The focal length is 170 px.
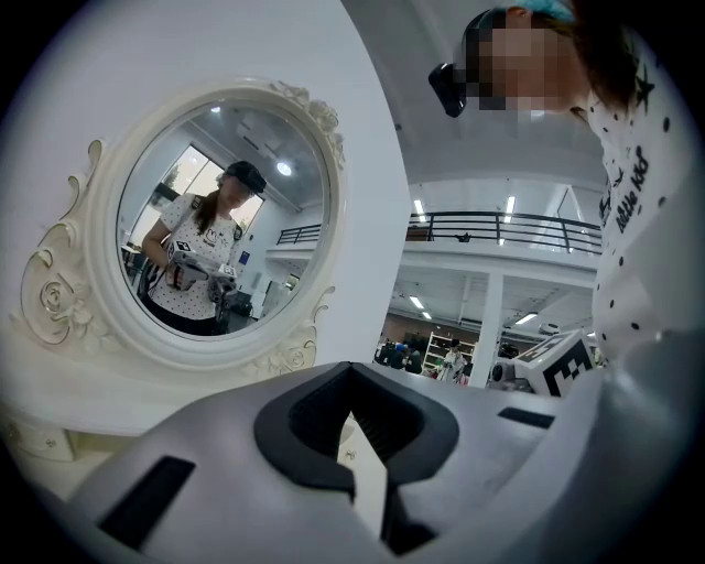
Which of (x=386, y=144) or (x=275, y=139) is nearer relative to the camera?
(x=275, y=139)

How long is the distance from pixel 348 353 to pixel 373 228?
0.53 m

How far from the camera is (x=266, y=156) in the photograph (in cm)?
31.4

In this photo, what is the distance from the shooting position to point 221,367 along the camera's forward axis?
0.831 ft

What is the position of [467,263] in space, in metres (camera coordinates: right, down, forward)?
(1.882, -0.293, 2.393)

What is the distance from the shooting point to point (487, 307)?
2029 millimetres

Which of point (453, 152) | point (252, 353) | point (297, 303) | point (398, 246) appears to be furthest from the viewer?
point (453, 152)

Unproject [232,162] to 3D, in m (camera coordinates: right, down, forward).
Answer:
(-0.251, -0.253, 0.263)

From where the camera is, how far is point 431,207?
4.29 meters

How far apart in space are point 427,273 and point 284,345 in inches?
124.08

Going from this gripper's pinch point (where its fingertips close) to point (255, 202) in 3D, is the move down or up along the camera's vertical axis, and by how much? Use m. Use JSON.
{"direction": "up", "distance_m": 0.233}

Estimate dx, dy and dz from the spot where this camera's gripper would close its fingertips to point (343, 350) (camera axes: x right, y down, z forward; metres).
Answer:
(-0.042, 0.211, 0.499)

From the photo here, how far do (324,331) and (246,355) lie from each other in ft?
0.79

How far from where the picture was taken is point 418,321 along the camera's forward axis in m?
5.79

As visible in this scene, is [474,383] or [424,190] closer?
[474,383]

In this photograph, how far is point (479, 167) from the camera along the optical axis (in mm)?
2828

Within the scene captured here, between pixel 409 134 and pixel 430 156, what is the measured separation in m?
0.72

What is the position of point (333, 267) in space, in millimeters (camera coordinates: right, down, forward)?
(-54, -42, 476)

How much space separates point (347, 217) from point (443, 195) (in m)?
4.64

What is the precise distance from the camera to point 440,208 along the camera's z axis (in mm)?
4185

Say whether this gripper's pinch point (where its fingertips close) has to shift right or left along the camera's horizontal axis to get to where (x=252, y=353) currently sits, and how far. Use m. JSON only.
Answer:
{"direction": "left", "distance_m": 0.216}

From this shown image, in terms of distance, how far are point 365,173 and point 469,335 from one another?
21.069ft

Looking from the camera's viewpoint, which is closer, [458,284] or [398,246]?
[398,246]

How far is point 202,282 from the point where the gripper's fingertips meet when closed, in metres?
0.33

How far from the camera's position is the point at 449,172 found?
10.746 ft

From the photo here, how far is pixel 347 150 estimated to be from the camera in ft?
1.48

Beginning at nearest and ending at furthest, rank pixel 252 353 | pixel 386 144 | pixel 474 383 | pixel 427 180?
pixel 252 353
pixel 386 144
pixel 474 383
pixel 427 180
